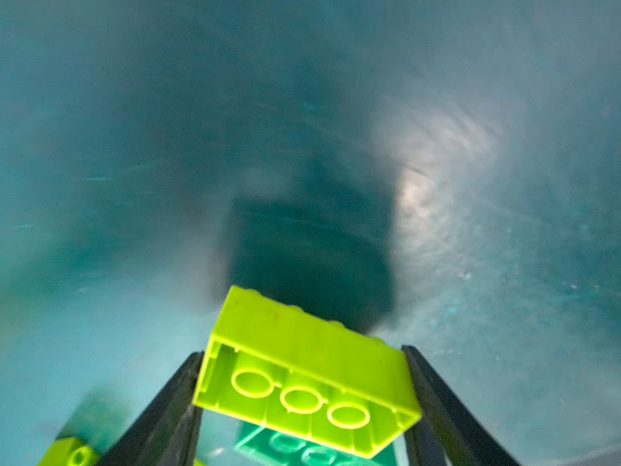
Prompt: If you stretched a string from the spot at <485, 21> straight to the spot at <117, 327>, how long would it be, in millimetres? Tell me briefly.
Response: I get 168 millimetres.

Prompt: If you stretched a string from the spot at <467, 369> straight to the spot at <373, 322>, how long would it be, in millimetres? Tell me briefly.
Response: I get 50 millimetres.

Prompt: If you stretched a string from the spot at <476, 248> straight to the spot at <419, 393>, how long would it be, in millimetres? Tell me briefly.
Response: I get 48 millimetres.

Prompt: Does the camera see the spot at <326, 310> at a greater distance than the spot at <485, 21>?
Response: yes

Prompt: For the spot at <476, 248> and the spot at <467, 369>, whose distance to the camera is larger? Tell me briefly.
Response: The spot at <467, 369>.

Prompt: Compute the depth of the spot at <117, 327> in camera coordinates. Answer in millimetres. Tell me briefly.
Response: Roughly 117 millimetres from the viewpoint.

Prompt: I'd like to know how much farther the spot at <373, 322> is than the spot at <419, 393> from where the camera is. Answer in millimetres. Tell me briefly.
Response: About 32 millimetres.

